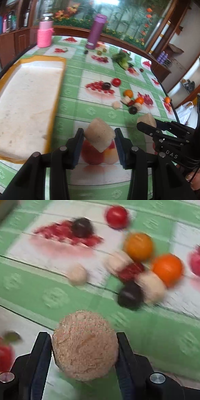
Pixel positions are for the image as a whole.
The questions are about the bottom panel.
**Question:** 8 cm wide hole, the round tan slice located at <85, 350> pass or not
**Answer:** yes

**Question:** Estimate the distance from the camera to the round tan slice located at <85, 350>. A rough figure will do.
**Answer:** 10 cm

